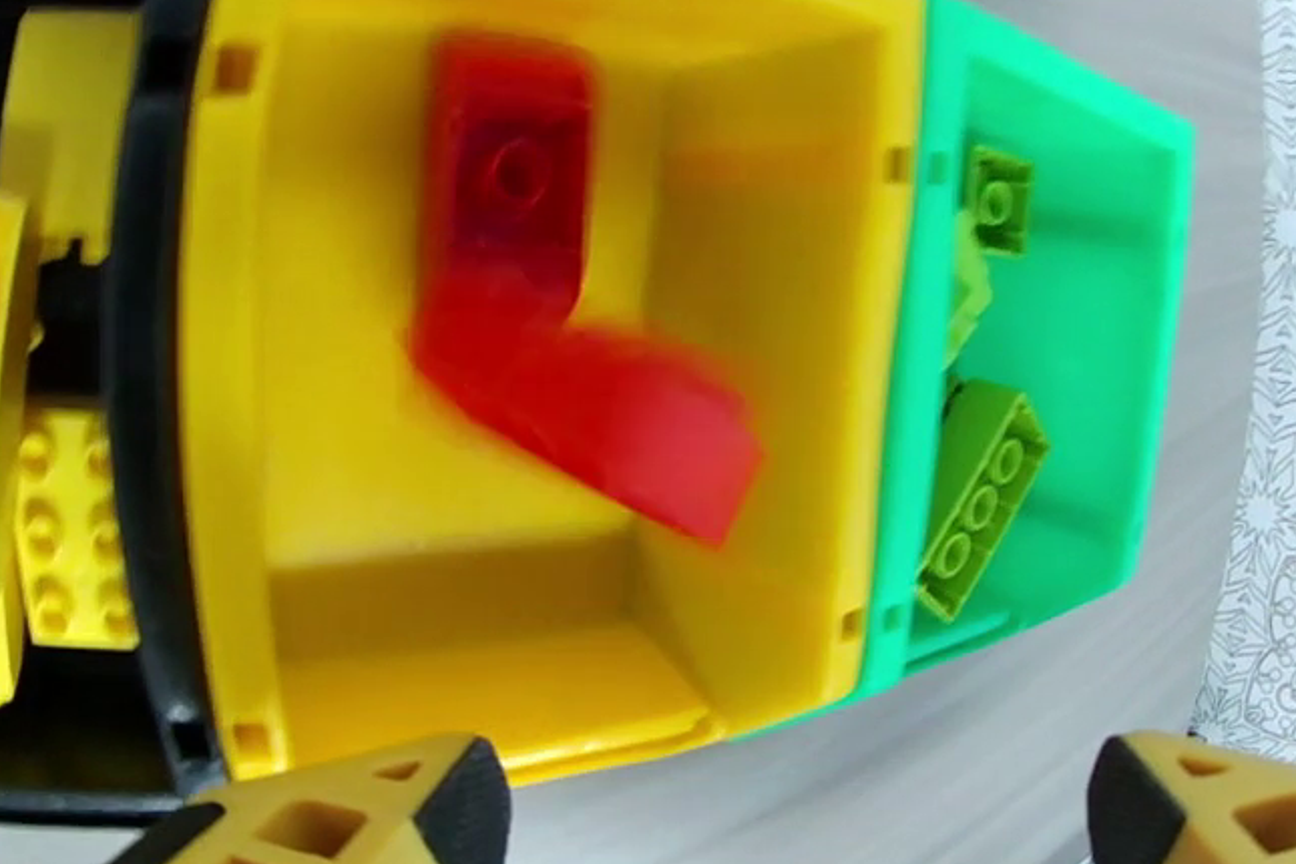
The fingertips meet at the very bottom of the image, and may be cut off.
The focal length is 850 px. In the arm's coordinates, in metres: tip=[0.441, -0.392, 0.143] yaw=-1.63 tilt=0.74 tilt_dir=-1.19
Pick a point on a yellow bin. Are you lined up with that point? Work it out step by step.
Yellow bin: at (402, 579)
Where the gripper would land if it went straight down: (443, 520)
Offset right in the picture ≈ -0.012 m
Offset up in the picture ≈ -0.013 m
Picture right, in the arm's axes = (cos(yaw), sin(yaw)) = (cos(-1.63), sin(-1.63)) = (-0.059, -0.998)
Picture up, in the arm's axes = (-sin(yaw), cos(yaw)) = (0.998, -0.059)
Move = offset right · picture right + offset up · picture up = -0.012 · (-0.059, -0.998) + (-0.013) · (0.998, -0.059) = (-0.012, 0.013) m
Target = tip + move = (0.441, -0.392) + (-0.012, 0.013) = (0.429, -0.379) m
Length of the move = √((-0.012)² + 0.013²) = 0.018 m
Lined up (within 0.02 m)? 0.018 < 0.02, so yes
